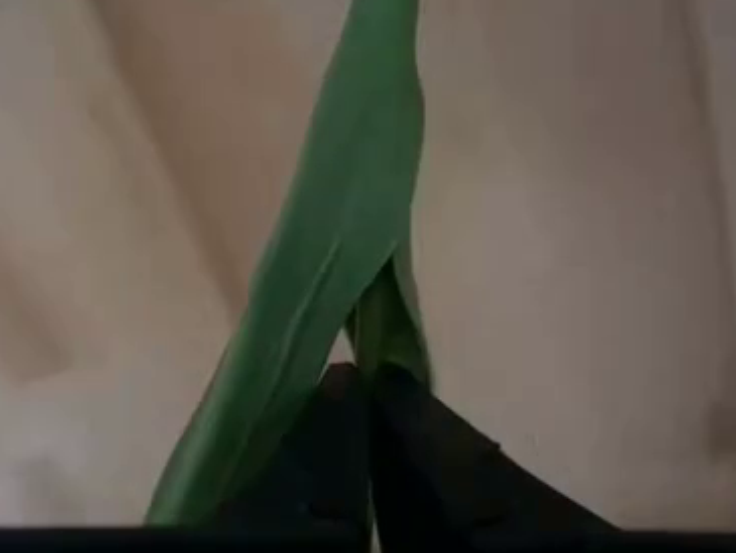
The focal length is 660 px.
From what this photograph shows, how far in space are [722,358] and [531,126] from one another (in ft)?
0.311

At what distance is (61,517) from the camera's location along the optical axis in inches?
10.45

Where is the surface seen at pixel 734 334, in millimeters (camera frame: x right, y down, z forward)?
(109, 17, 202)

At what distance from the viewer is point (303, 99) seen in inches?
7.21

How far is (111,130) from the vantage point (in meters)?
0.192

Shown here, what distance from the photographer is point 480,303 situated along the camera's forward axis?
0.206 m

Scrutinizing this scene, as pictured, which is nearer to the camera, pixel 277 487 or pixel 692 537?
pixel 692 537

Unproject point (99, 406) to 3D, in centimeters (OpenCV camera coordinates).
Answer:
(-10.1, 4.9, 23.7)

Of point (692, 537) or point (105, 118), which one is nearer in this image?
point (692, 537)

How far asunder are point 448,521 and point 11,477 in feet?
0.844

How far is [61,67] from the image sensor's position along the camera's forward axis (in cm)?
18.5

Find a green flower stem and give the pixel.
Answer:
(325, 259)

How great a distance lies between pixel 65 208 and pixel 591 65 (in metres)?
0.162

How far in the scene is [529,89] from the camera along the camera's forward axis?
17.7 cm

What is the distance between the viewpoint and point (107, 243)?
0.682 ft

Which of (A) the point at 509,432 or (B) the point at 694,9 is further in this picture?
(A) the point at 509,432

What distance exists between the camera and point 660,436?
0.722ft

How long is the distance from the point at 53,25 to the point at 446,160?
0.118 meters
